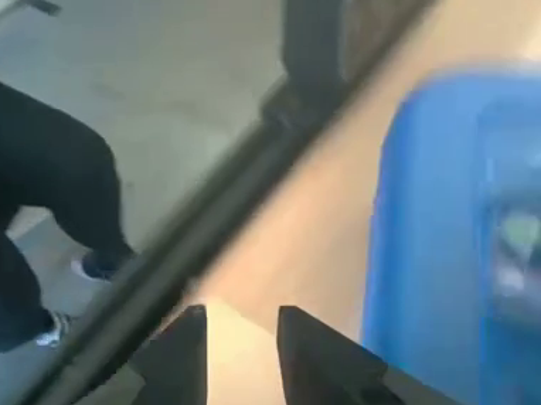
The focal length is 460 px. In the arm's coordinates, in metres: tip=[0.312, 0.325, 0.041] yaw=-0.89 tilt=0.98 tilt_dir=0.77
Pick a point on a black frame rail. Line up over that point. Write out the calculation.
Black frame rail: pixel (177, 269)
Going straight down, the gripper lands at: (255, 392)
Gap right in the image: about -0.024 m
Gap up in the image: about 0.043 m
Image right, in the arm's axes = (cos(yaw), sin(yaw)) = (cos(-0.89), sin(-0.89)) = (0.629, -0.777)
Image up, in the arm's axes = (-sin(yaw), cos(yaw)) = (0.777, 0.629)
Move = gap right * image right + gap up * image up = -0.024 * (0.629, -0.777) + 0.043 * (0.777, 0.629) = (0.018, 0.046) m
New position = tip + move = (0.312, 0.325) + (0.018, 0.046) = (0.330, 0.371) m
Length of the move = sqrt(0.018^2 + 0.046^2) = 0.049 m
Lined up to begin with (within 0.02 m)? 0.049 >= 0.02, so no
